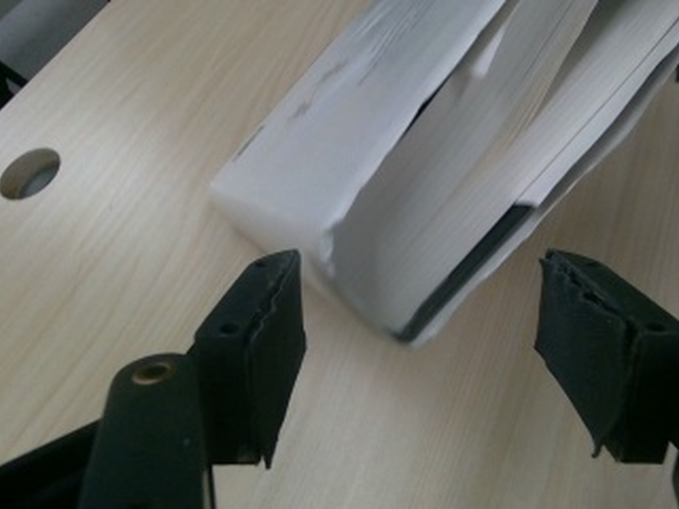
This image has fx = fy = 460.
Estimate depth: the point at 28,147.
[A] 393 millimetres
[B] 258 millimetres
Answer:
A
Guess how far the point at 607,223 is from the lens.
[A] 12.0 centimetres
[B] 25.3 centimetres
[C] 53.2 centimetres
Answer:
B
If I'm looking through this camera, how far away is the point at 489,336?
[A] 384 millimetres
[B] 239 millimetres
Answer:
B
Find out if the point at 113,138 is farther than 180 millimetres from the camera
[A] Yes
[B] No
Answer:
A
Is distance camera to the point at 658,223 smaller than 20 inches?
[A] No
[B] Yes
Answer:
B
